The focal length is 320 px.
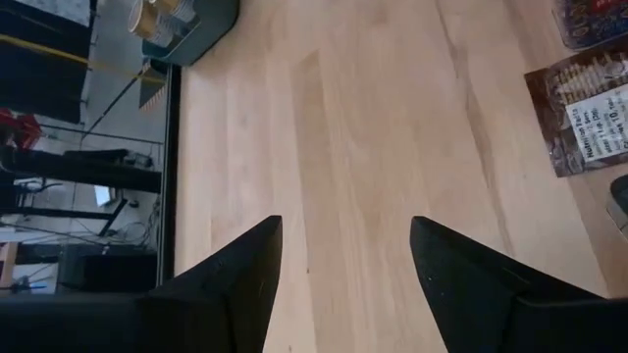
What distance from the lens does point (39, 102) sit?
417.1cm

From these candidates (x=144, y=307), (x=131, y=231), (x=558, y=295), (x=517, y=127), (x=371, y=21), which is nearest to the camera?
(x=144, y=307)

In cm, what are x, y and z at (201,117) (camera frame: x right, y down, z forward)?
(-20.1, -10.9, 55.4)

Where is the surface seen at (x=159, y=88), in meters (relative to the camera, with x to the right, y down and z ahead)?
(-1.475, -0.852, 2.968)

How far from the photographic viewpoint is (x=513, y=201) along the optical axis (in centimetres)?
22.3

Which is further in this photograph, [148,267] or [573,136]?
[148,267]

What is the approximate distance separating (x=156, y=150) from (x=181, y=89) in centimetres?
241.0

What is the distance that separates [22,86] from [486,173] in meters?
5.662

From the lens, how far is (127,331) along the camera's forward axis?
0.116ft

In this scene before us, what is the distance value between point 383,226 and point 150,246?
8.680 feet

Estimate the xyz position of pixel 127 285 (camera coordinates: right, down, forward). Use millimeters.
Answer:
(-1303, 733, 2169)

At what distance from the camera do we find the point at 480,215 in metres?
0.236

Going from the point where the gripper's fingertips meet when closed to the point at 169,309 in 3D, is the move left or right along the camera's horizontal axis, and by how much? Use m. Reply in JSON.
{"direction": "left", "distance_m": 0.029}

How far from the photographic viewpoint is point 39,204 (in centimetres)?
271.6

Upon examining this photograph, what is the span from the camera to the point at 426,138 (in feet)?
0.901

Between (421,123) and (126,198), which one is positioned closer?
(421,123)

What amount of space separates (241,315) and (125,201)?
3338mm

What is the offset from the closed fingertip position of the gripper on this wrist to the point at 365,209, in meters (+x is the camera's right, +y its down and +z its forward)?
(0.037, 0.009, 0.193)

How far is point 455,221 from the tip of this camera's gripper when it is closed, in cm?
16.9

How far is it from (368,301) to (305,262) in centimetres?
8.4

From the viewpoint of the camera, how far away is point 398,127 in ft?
0.965

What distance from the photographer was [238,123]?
47.3cm

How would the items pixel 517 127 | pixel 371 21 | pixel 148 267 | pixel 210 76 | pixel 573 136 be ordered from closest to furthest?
pixel 573 136 → pixel 517 127 → pixel 371 21 → pixel 210 76 → pixel 148 267

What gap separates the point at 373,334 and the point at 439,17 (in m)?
0.289

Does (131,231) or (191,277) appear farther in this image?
(131,231)

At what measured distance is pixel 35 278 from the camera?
222.0 cm

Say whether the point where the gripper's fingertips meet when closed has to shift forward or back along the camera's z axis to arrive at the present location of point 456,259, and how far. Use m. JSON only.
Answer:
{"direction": "back", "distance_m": 0.033}
